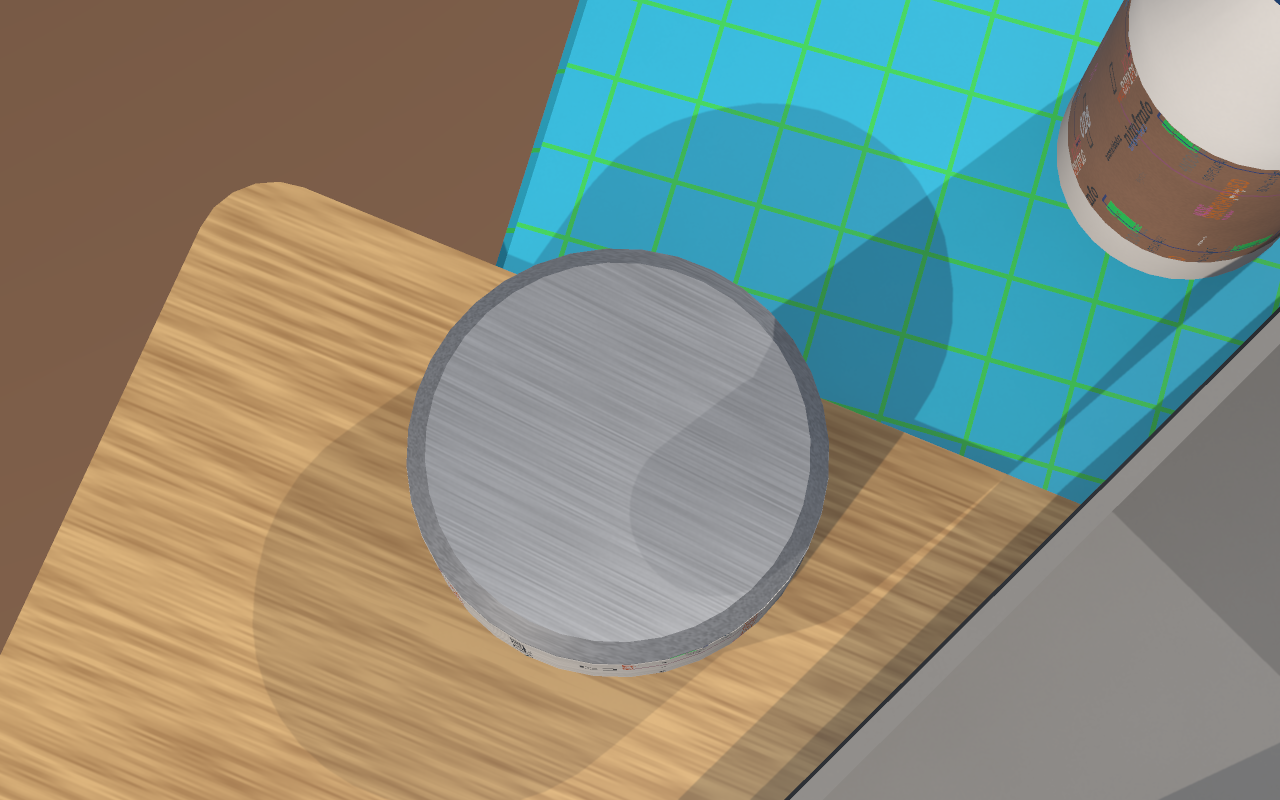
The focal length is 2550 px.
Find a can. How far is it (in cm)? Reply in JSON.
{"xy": [618, 461], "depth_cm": 50.9}
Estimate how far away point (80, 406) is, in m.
1.359
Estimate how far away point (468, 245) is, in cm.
137.7
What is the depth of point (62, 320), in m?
1.368
